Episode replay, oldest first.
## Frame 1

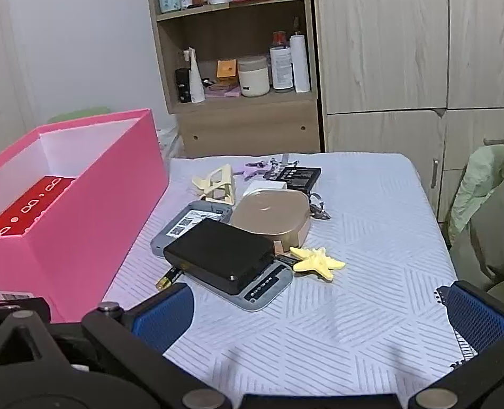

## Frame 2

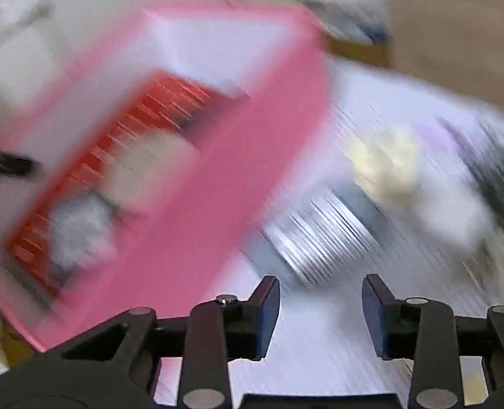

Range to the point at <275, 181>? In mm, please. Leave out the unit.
305
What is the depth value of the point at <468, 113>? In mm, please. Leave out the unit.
312
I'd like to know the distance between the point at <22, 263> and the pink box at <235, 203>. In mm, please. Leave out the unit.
203
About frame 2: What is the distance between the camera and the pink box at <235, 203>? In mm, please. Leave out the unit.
269
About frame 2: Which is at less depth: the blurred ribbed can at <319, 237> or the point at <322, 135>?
blurred ribbed can at <319, 237>
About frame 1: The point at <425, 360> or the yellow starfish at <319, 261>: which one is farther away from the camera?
yellow starfish at <319, 261>
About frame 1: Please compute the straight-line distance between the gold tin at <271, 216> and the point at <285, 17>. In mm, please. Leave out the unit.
1113
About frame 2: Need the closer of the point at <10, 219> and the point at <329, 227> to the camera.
point at <329, 227>
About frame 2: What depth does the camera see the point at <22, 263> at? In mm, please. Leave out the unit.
305
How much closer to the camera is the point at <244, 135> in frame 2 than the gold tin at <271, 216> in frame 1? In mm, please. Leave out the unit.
121
